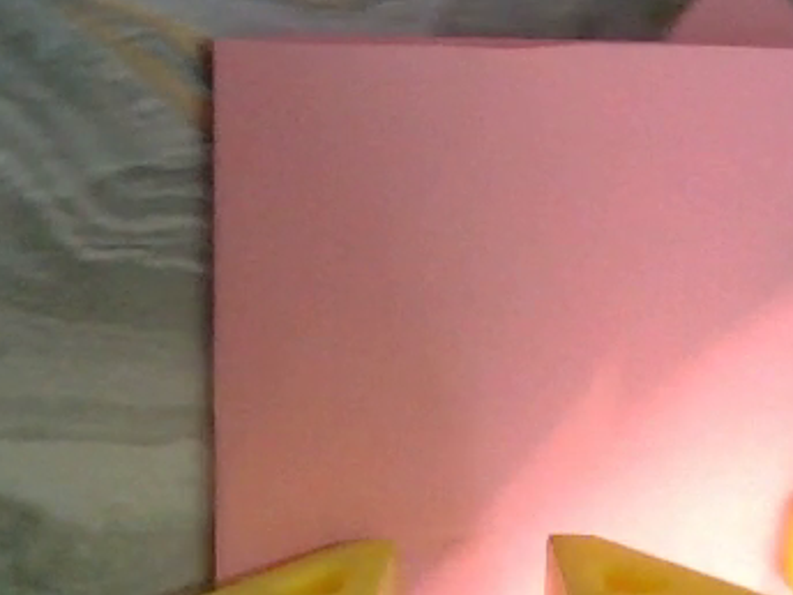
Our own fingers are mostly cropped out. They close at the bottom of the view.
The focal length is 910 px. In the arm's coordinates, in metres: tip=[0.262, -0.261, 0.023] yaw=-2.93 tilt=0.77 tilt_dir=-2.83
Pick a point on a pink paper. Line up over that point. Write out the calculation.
Pink paper: pixel (547, 289)
Where the gripper would land: (447, 571)
Offset right in the picture ≈ 0.013 m
Offset up in the picture ≈ 0.029 m
Picture right, in the arm's axes = (cos(yaw), sin(yaw)) = (cos(-2.93), sin(-2.93)) = (-0.978, -0.210)
Picture up, in the arm's axes = (-sin(yaw), cos(yaw)) = (0.210, -0.978)
Move = offset right * picture right + offset up * picture up = 0.013 * (-0.978, -0.210) + 0.029 * (0.210, -0.978) = (-0.007, -0.031) m
New position = tip + move = (0.262, -0.261) + (-0.007, -0.031) = (0.255, -0.292) m
Distance to move = sqrt((-0.007)^2 + (-0.031)^2) = 0.032 m
Lined up already (within 0.02 m)? 0.032 >= 0.02, so no
